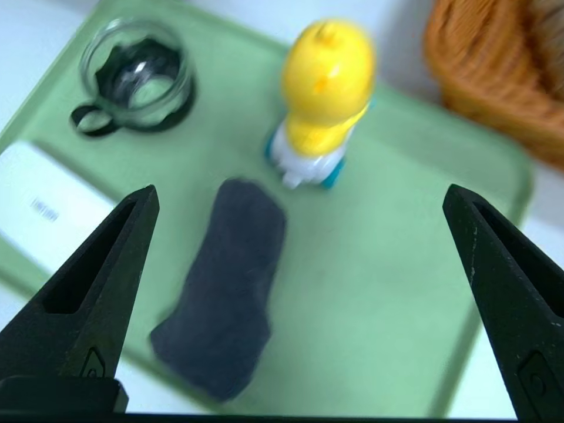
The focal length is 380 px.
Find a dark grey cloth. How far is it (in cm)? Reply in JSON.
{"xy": [210, 338], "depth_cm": 21.8}
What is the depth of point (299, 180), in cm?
28.4
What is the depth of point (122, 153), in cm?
31.1
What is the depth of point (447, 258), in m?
0.281
